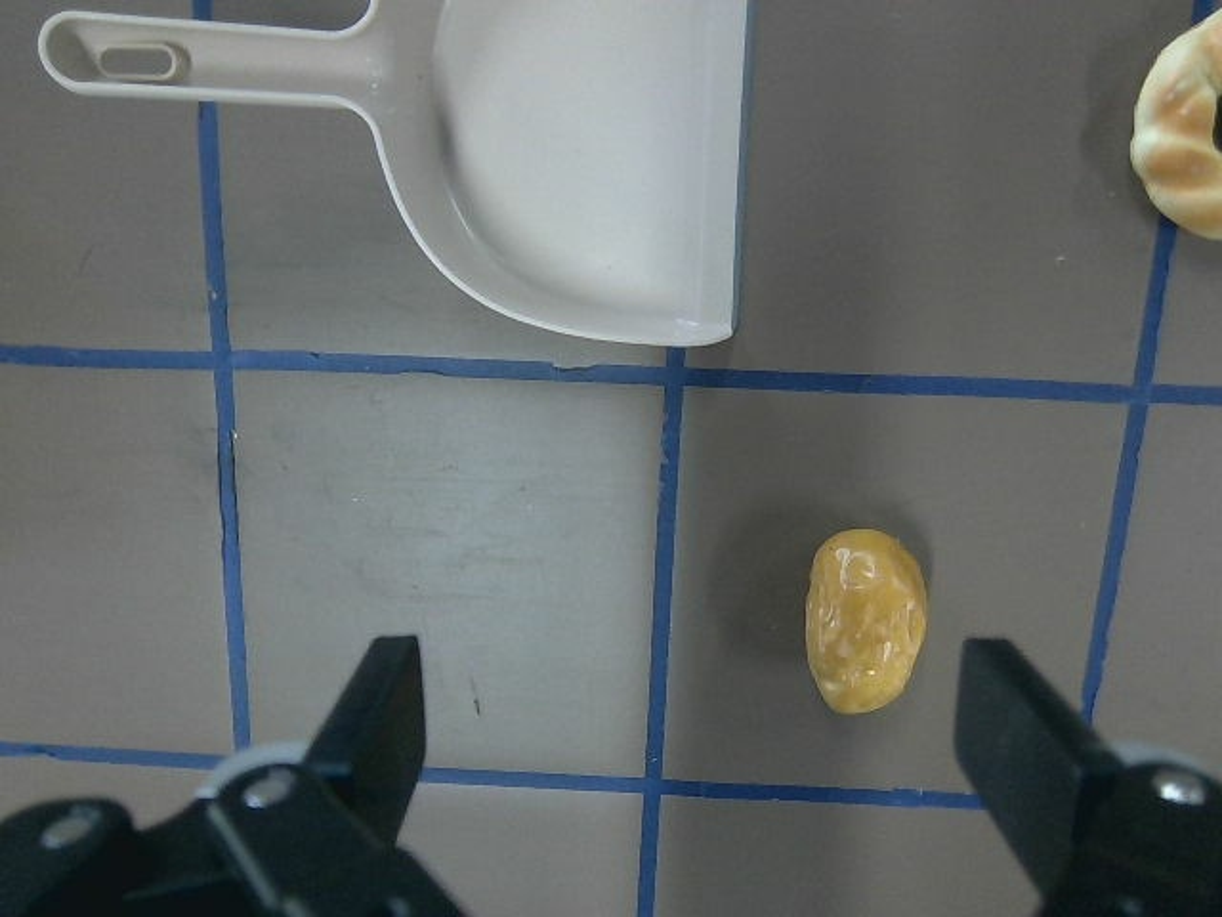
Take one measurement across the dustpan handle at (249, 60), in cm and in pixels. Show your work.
Actual size ≈ 14.4 cm
Endpoints: (40, 56), (378, 63)
Size in pixels = √((378 - 40)² + (63 - 56)²) = 338 px
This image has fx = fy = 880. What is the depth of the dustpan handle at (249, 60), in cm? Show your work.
Depth = focal length · actual size / size in pixels = 880 · 14.4 / 338 = 37.5 cm
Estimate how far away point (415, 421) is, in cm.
46.7
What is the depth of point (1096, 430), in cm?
46.3
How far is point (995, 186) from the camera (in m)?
0.447
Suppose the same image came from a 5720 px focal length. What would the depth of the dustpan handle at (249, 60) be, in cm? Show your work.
Depth = focal length · actual size / size in pixels = 5720 · 14.4 / 338 = 243.7 cm
